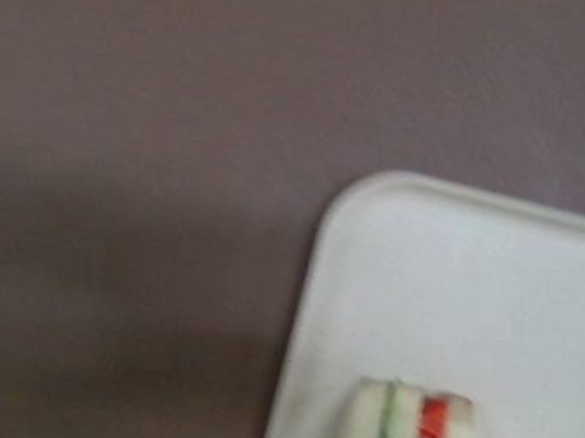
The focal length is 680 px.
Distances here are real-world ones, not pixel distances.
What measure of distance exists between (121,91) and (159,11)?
0.04 m

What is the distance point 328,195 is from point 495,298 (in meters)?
0.08

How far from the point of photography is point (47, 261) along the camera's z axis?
0.984 ft

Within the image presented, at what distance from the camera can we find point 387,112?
11.59 inches

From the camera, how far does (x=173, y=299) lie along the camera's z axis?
299 millimetres

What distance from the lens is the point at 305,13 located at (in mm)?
294

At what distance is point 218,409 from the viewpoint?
300 millimetres

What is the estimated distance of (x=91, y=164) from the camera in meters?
0.30

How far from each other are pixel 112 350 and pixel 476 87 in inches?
7.77

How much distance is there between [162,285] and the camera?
299 millimetres

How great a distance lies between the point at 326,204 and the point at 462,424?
0.11m

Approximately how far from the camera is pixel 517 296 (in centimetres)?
29.3

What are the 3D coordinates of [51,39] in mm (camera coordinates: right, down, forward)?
(-107, -80, 297)

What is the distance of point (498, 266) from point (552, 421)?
0.07 metres

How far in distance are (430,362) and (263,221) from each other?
3.75 inches

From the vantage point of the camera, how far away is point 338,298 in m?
0.29

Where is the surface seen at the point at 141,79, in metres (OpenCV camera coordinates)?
(-0.067, -0.062, 0.296)

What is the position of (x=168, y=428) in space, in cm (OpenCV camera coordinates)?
(-5.6, 9.5, 30.1)
